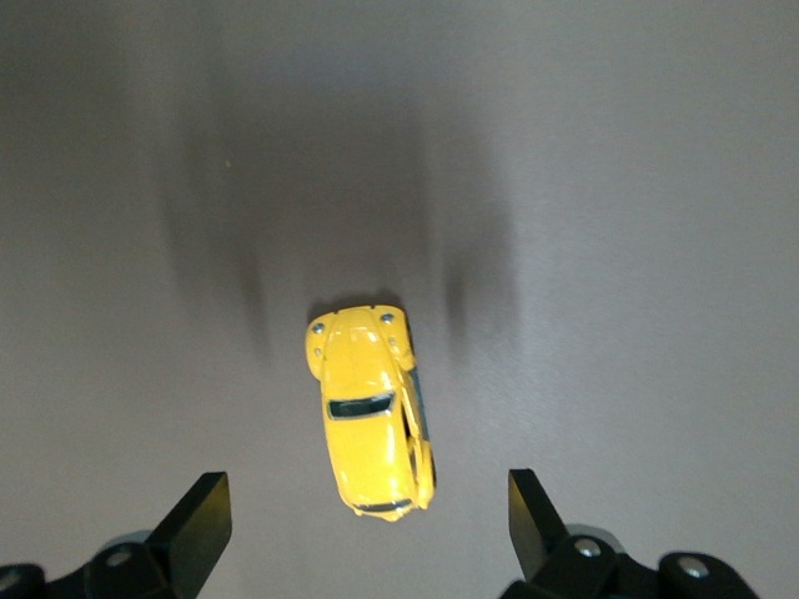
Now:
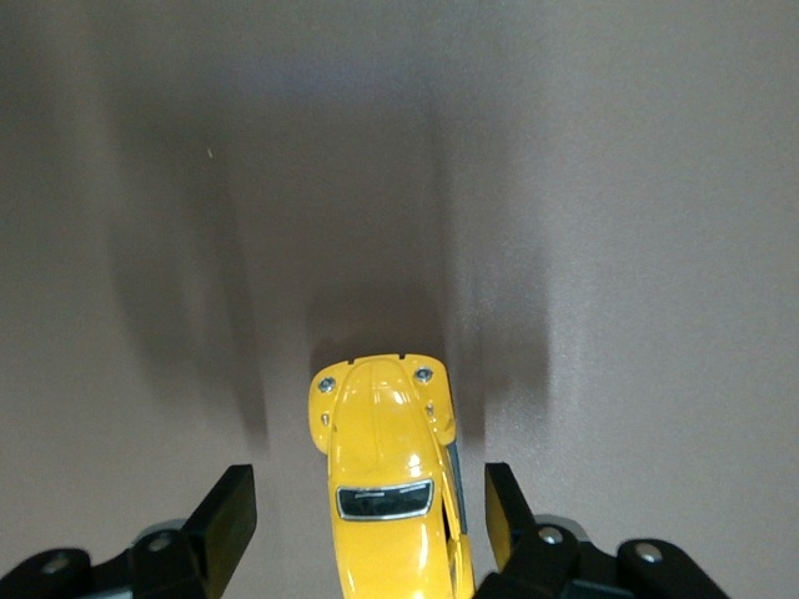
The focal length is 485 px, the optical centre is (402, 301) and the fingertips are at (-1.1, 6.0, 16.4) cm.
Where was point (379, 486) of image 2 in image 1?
[357, 397]
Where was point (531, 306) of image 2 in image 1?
[492, 266]
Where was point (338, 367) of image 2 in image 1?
[327, 316]
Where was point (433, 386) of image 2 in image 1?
[395, 325]
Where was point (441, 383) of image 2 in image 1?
[400, 324]
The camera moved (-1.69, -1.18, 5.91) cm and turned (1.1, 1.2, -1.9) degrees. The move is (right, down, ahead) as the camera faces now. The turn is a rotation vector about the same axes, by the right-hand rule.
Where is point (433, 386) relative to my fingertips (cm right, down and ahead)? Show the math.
Match in image 1: (395, 325)
Lens distortion: small
Without the rotation = (395, 325) rotated by (-1.1, -1.2, 1.9) degrees = (384, 334)
Shift in y = 334 - 386 = -52 px
Pixels from centre = 334 - 301 = 33 px
Depth = (focal length · move down - pixels from centre · move ahead) / shift = (485 · (-1.18) - 33 · 5.91) / (-52) = (-572.3 - 195.03) / (-52) = -767.33 / (-52) = 14.8 cm
Right of the camera = (x - centre x) · depth / focal length = (433 - 402) · 14.8 / 485 = 0.9 cm
Down from the camera = (y - centre y) · depth / focal length = (386 - 301) · 14.8 / 485 = 2.6 cm
Offset = (right, down, depth) - fingertips = (0.9, 2.6, 14.8) - (-1.1, 6.0, 16.4) = (2.0, -3.4, -1.6) cm
Between the fingers? no
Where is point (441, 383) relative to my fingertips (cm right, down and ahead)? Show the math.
Match in image 1: (400, 324)
Lens distortion: small
Without the rotation = (400, 324) rotated by (-1.1, -1.2, 1.9) degrees = (389, 333)
Shift in x = 389 - 441 = -52 px
Pixels from centre = 389 - 402 = -13 px
Depth = (focal length · move right - pixels from centre · move ahead) / shift = (485 · (-1.69) - (-13) · 5.91) / (-52) = (-819.65 - (-76.83)) / (-52) = -742.82 / (-52) = 14.3 cm
Right of the camera = (x - centre x) · depth / focal length = (441 - 402) · 14.3 / 485 = 1.1 cm
Down from the camera = (y - centre y) · depth / focal length = (383 - 301) · 14.3 / 485 = 2.4 cm
Offset = (right, down, depth) - fingertips = (1.1, 2.4, 14.3) - (-1.1, 6.0, 16.4) = (2.2, -3.6, -2.1) cm
Between the fingers? no
